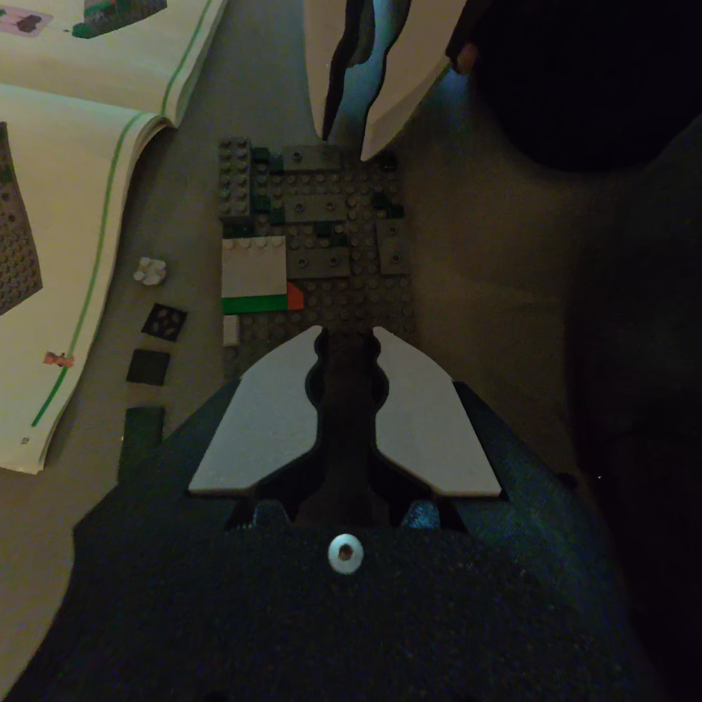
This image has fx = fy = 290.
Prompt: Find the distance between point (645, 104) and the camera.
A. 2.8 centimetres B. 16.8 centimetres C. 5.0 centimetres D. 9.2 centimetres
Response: B

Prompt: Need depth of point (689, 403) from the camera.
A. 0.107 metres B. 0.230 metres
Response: A

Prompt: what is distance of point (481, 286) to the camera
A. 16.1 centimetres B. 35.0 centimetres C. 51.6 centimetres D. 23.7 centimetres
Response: A

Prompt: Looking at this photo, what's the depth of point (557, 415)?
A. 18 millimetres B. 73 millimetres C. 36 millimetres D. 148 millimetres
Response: D

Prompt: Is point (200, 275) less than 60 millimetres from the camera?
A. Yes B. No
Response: B

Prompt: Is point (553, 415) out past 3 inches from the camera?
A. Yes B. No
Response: A

